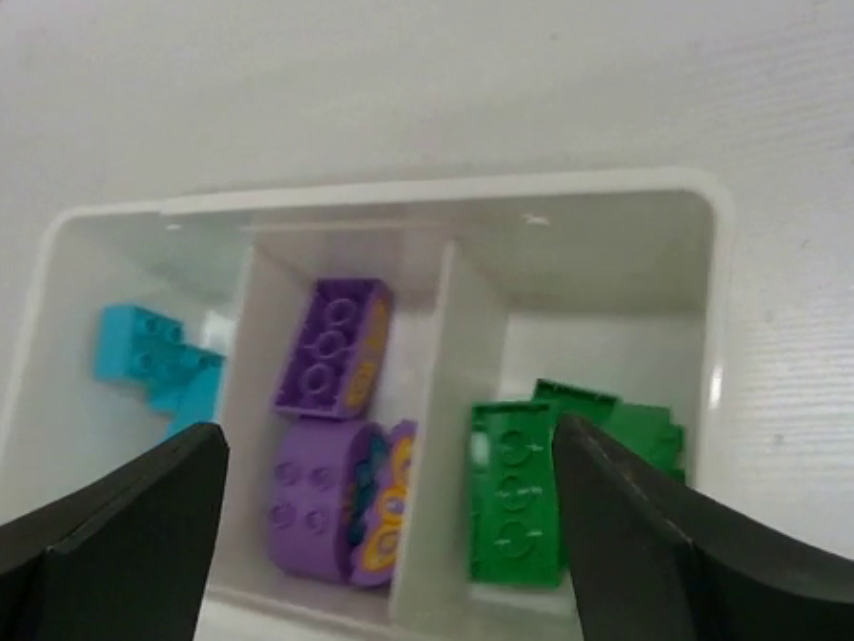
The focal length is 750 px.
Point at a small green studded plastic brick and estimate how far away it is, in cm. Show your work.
Position in the image: (514, 503)
Opposite edges: (512, 402), (516, 584)
Apparent size = √((516 - 512)² + (584 - 402)²) = 182 px
Actual size ≈ 6.3 cm
Distance from the camera = focal length · actual size / apparent size = 750 · 6.3 / 182 = 26.0 cm
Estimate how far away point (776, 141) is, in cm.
28.3
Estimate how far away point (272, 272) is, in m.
0.303
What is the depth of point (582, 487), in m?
0.122
